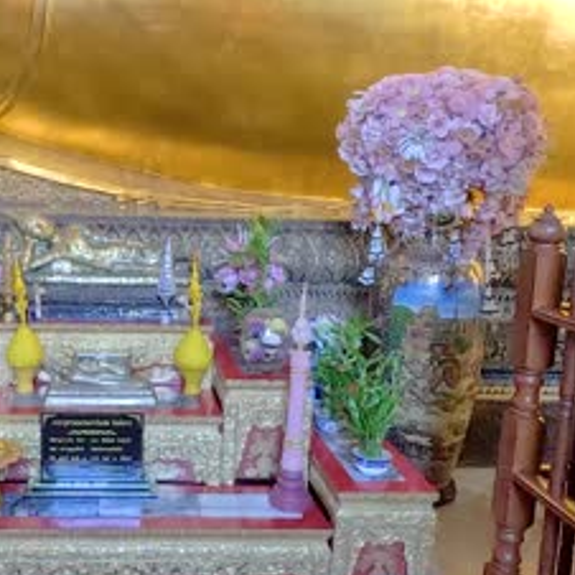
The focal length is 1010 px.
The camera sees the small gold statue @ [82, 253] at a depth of 4.64 metres.
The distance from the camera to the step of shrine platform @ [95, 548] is 3.33 metres.
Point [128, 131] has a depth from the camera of 5.33 metres.
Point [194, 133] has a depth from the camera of 5.32 metres.
